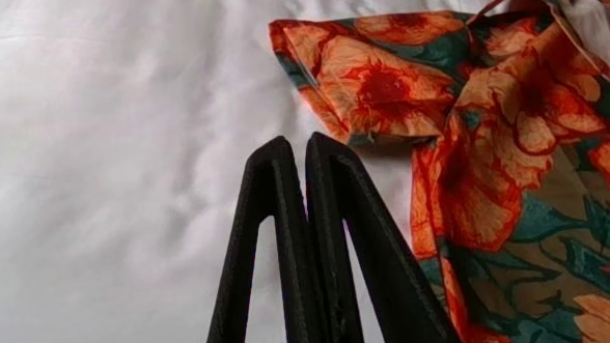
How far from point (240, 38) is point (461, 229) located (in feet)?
0.821

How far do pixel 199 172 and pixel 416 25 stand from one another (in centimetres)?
28.4

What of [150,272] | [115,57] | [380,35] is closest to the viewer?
[150,272]

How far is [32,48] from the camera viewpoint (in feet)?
1.517

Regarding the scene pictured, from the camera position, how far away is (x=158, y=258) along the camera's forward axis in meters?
0.339

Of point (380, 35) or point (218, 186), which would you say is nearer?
point (218, 186)

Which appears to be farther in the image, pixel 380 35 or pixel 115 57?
pixel 380 35

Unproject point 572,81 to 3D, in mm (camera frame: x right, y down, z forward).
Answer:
(206, -70, 547)

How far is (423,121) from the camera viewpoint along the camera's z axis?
0.447 metres

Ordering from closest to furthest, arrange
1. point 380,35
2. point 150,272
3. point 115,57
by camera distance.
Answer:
point 150,272
point 115,57
point 380,35

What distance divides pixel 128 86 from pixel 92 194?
0.117m

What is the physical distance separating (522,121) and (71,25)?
34.3 cm

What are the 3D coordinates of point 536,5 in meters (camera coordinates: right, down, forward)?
(0.196, -0.142, 0.599)

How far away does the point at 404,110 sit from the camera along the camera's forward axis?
0.450 meters

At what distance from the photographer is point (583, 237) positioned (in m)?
0.417

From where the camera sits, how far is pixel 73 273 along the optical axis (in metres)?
0.316

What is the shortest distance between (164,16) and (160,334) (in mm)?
323

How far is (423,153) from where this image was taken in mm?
443

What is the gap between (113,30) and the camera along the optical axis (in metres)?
0.511

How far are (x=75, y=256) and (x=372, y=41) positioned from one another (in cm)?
32.2

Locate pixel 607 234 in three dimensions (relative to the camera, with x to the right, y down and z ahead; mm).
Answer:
(180, 38, 420)

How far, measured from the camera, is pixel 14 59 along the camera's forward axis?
44.4cm

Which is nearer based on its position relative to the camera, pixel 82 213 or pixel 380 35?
pixel 82 213
